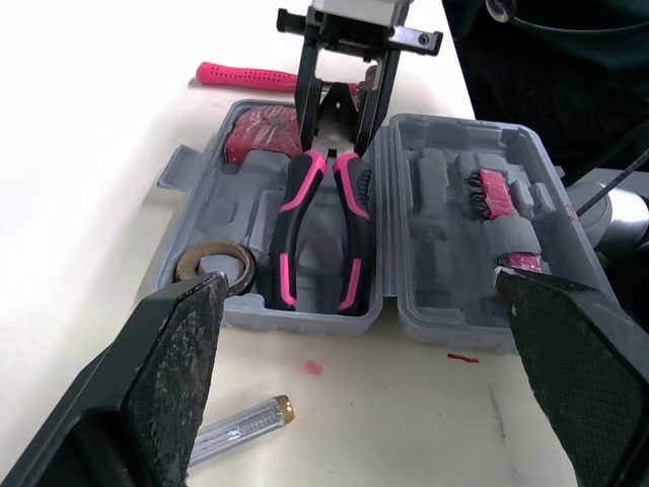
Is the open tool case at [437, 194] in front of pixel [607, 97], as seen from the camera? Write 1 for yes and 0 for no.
1
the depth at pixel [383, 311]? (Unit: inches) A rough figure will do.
approximately 9 inches
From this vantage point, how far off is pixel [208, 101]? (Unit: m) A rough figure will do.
approximately 0.37 metres
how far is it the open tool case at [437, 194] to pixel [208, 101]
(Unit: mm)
approximately 230 millimetres
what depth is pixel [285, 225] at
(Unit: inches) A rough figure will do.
approximately 8 inches
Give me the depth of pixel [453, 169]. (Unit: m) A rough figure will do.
approximately 0.29 metres
